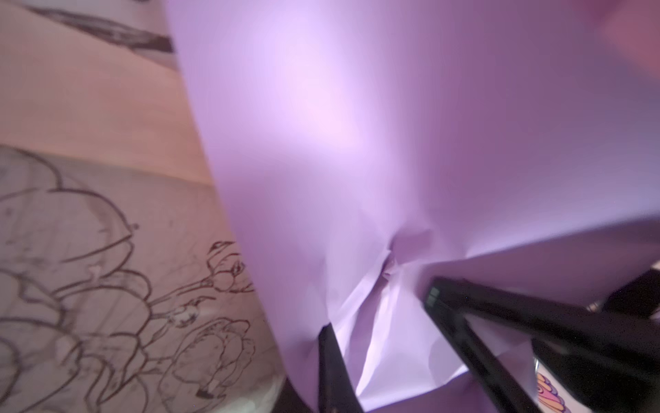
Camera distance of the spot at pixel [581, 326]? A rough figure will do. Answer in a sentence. It's about 7 cm away.
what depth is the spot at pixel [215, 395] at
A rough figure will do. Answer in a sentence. The depth is 8 cm.
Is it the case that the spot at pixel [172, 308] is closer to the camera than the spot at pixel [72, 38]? No.
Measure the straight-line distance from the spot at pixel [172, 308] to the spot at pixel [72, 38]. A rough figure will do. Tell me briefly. Straight line: 7 cm.
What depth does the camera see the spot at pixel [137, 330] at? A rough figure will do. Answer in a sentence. It's roughly 6 cm from the lens.
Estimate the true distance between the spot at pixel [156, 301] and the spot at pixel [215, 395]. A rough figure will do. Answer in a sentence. The distance is about 4 cm.
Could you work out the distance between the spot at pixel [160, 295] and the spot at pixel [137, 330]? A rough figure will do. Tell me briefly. 1 cm or so.
